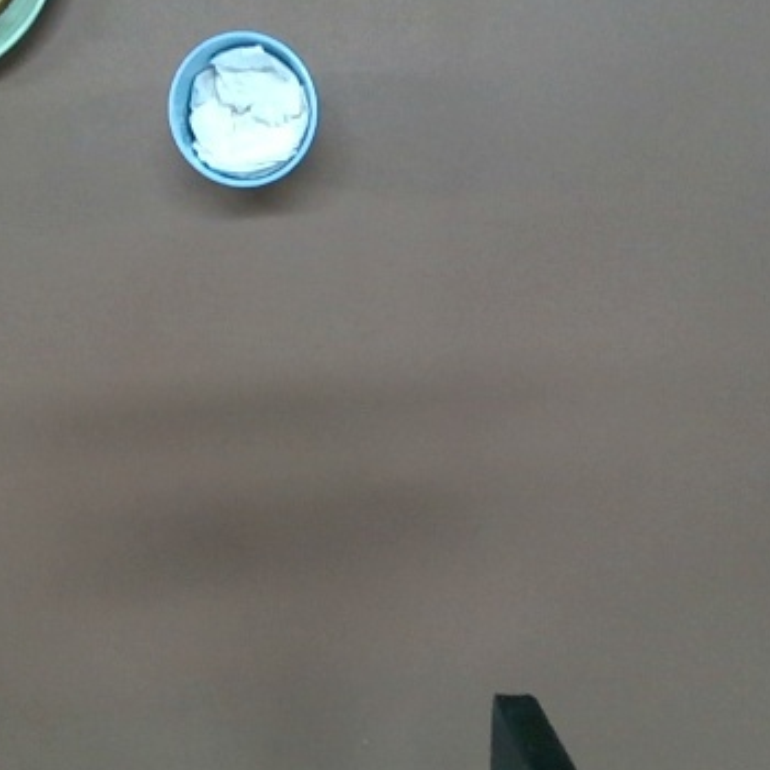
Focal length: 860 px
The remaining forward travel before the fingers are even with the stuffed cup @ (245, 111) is 13.1 inches.
